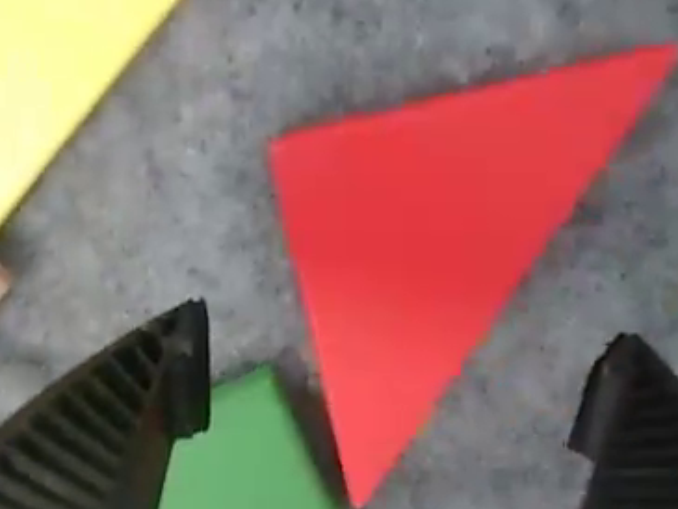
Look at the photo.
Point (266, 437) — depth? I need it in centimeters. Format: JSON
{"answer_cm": 15.2}
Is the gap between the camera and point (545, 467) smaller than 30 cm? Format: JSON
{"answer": true}
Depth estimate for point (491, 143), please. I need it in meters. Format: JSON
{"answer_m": 0.143}
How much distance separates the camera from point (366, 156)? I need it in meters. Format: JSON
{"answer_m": 0.142}
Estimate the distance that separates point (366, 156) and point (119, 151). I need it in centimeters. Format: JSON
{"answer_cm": 4.3}
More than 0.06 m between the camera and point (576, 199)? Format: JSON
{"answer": true}
